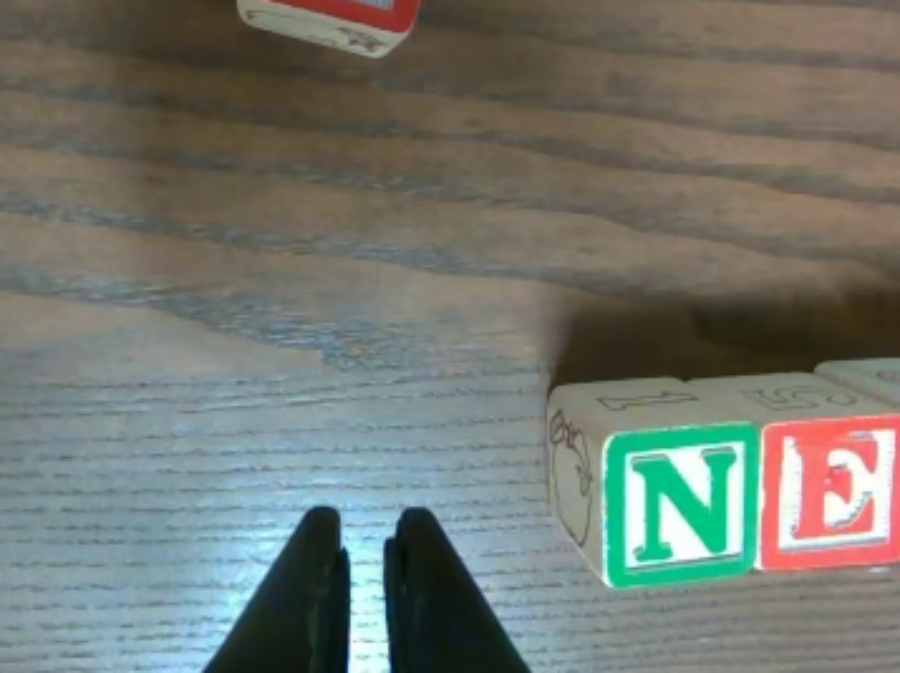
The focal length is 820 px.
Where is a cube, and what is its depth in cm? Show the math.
Location: (654, 505)
Endpoints: (649, 381), (659, 583)
Span in the image = sqrt((659 - 649)^2 + (583 - 381)^2) = 202 px
Real span: about 3.9 cm
Distance = focal length * real span / span in the image = 820 * 3.9 / 202 = 15.8 cm
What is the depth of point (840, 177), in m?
0.175
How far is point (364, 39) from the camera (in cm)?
14.1
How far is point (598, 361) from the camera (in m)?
0.174
